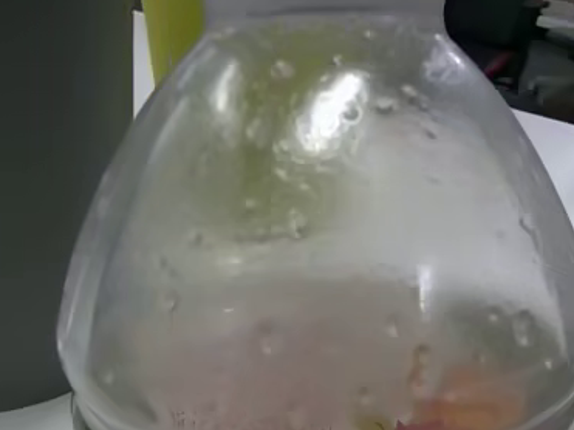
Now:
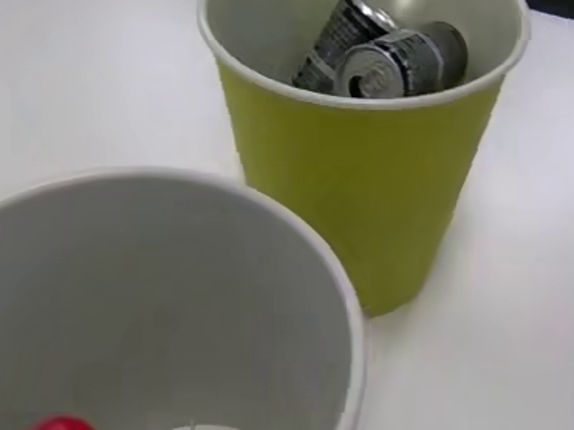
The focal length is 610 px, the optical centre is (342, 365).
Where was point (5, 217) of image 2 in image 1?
out of view
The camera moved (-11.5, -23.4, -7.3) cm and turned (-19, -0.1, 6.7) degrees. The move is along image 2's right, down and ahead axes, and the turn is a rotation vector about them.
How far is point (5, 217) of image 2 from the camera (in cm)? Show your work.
Match in image 1: out of view, so can't triangulate
Depth by eye ≈ 28.1 cm
